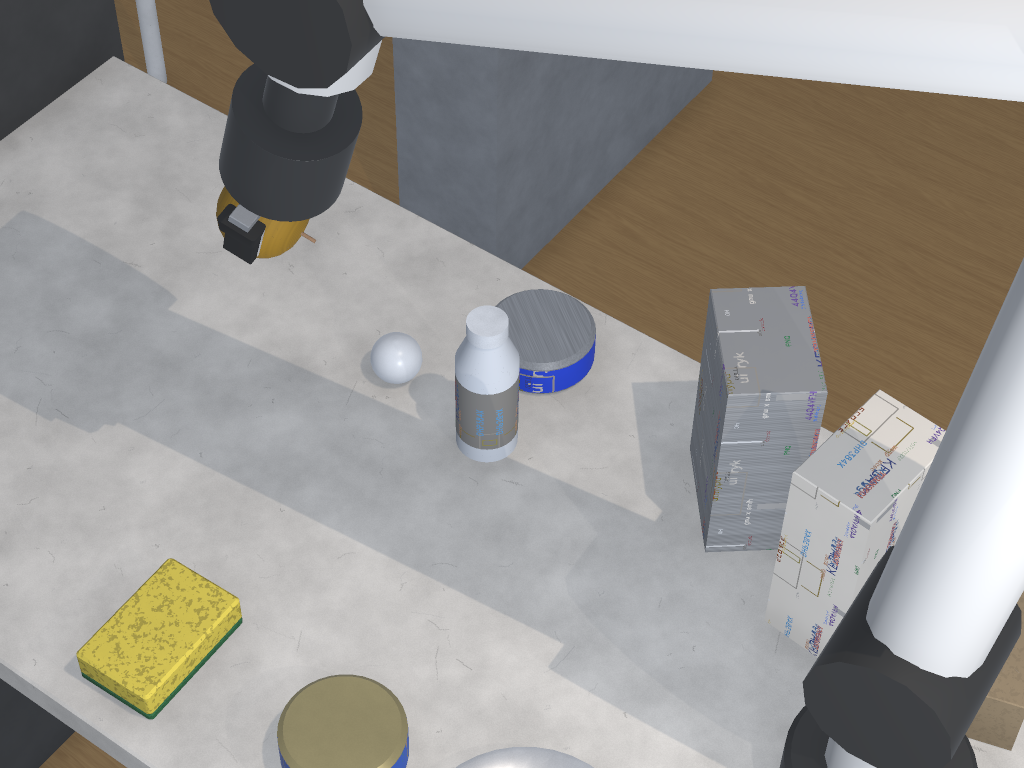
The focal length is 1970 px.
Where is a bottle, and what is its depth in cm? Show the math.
Position in the image: (487, 387)
Opposite edges: (455, 383), (518, 383)
Span in the image = 518 - 455 = 63 px
Physical span: about 4.5 cm
Distance = focal length * physical span / span in the image = 1970 * 4.5 / 63 = 140.7 cm
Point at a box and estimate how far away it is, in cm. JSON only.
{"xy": [754, 413], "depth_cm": 130.0}
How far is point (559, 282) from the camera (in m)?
2.761
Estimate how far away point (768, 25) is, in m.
0.865
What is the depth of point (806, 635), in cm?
135.1
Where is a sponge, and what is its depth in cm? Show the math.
Position in the image: (160, 638)
Opposite edges: (108, 693), (210, 582)
Span in the image = sqrt((210 - 108)^2 + (693 - 582)^2) = 151 px
Physical span: about 10.1 cm
Distance = focal length * physical span / span in the image = 1970 * 10.1 / 151 = 131.8 cm
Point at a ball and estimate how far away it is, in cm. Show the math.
Position in the image: (396, 357)
Opposite edges: (370, 358), (421, 358)
Span in the image = 421 - 370 = 51 px
Physical span: about 3.9 cm
Distance = focal length * physical span / span in the image = 1970 * 3.9 / 51 = 150.6 cm
